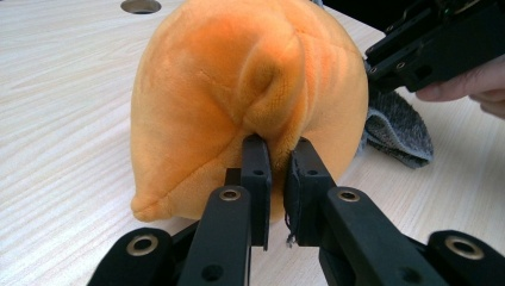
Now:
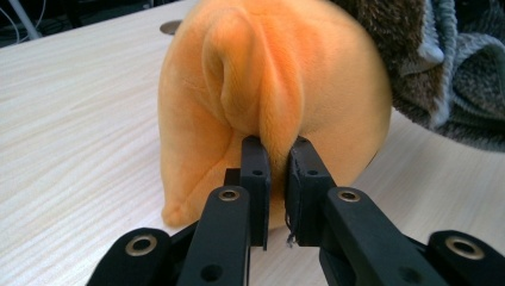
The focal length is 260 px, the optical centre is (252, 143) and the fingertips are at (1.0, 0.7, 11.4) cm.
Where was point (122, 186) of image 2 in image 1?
[72, 175]
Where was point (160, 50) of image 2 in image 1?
[120, 29]
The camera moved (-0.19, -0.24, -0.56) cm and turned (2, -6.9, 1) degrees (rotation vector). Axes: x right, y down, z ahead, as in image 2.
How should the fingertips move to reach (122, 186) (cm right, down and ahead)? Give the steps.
In image 1: (72, 175)
Lens distortion: small
Corrected for the turn = (72, 175) rotated by (-2, 6.9, -1) degrees = (115, 184)
Disparity in x = 115 - 122 = -7 px, too small to triangulate
Depth by eye ≈ 18.5 cm
Right of the camera ≈ -9.4 cm
Down from the camera ≈ 3.1 cm
Offset = (right, down, depth) - fingertips = (-9.4, 3.1, 18.5) - (1.0, 0.7, 11.4) = (-10.4, 2.4, 7.1) cm
Would closing now pinch that exact spot? no
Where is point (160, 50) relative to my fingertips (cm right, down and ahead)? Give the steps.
In image 1: (120, 29)
Lens distortion: small
Corrected for the turn = (120, 29) rotated by (-2, 6.9, -1) degrees = (157, 47)
Disparity in x = 157 - 160 = -3 px, too small to triangulate
Depth by eye ≈ 31.7 cm
Right of the camera ≈ -11.4 cm
Down from the camera ≈ -11.4 cm
Offset = (right, down, depth) - fingertips = (-11.4, -11.4, 31.7) - (1.0, 0.7, 11.4) = (-12.4, -12.1, 20.3) cm
Would closing now pinch that exact spot? no
